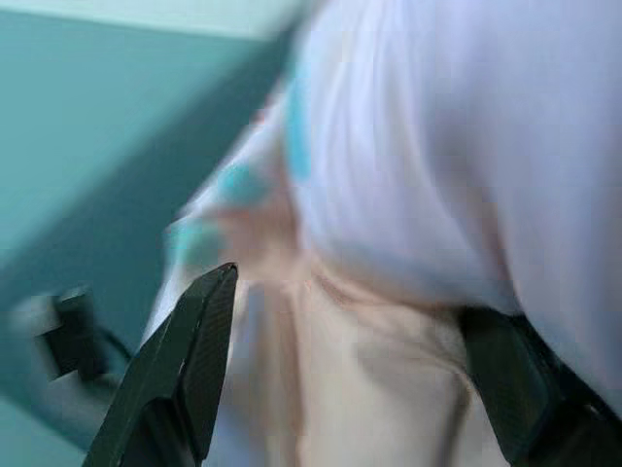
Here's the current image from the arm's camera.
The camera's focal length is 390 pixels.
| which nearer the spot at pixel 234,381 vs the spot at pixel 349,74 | The spot at pixel 349,74. |
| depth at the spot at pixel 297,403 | 10cm. |
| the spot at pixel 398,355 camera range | 9cm. |
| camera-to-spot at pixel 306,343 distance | 10cm. |
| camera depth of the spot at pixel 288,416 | 10cm. |
